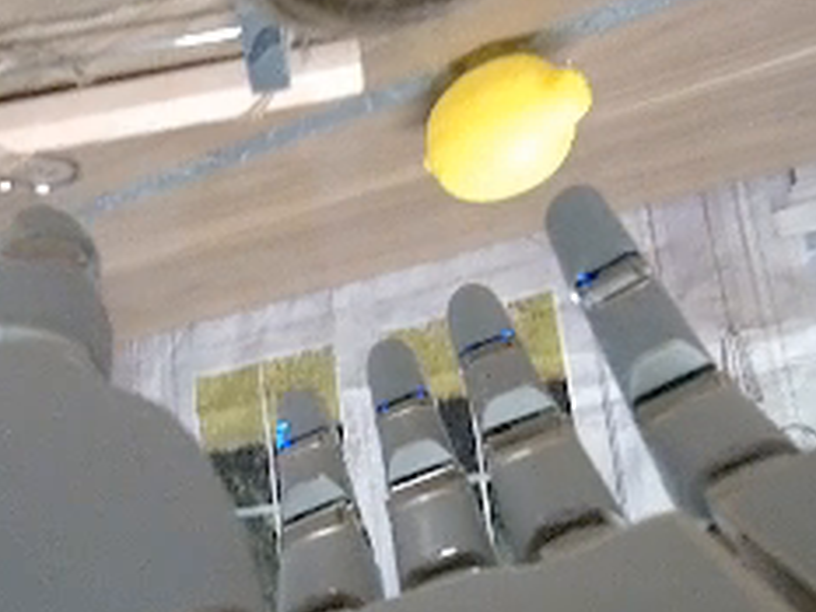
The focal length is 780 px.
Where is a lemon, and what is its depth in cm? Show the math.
Location: (509, 110)
Edges: (442, 97), (561, 157)
Size in the image = sqrt((561 - 442)**2 + (157 - 97)**2) = 133 px
Actual size ~ 6.2 cm
Depth = focal length * actual size / size in the image = 780 * 6.2 / 133 = 36.4 cm
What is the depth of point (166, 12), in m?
0.317
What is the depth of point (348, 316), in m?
0.688
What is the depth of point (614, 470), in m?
0.568
